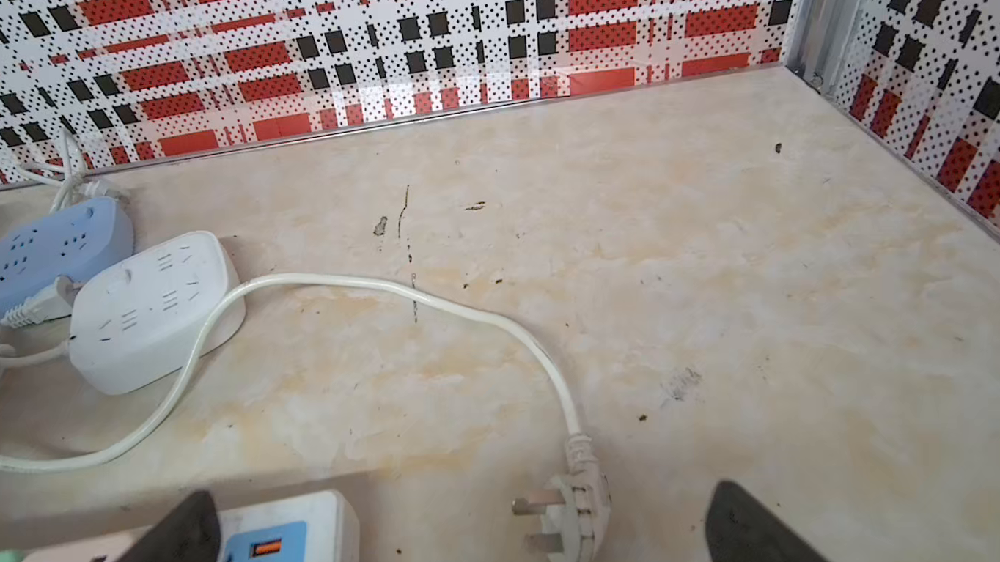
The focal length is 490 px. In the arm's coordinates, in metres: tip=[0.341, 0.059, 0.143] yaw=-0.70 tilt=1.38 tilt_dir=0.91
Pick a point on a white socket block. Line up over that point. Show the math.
White socket block: pixel (155, 308)
Spot straight below the gripper: below the image
Offset right in the image: about -0.205 m
Offset up in the image: about 0.177 m
Image right, in the arm's axes = (cos(yaw), sin(yaw)) = (cos(-0.70), sin(-0.70)) = (0.765, -0.644)
Image up, in the arm's axes = (-sin(yaw), cos(yaw)) = (0.644, 0.765)
Move = offset right * image right + offset up * image up = -0.205 * (0.765, -0.644) + 0.177 * (0.644, 0.765) = (-0.043, 0.267) m
Goal = tip + move = (0.341, 0.059) + (-0.043, 0.267) = (0.298, 0.326) m
Distance to move = sqrt((-0.043)^2 + 0.267^2) = 0.270 m
Lined up already (within 0.02 m)? 0.270 >= 0.02, so no
